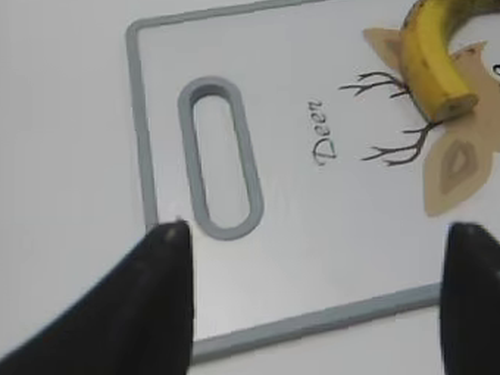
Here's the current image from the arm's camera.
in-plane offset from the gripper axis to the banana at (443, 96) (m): right 0.080; down 0.087
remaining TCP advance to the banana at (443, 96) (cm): 30.5
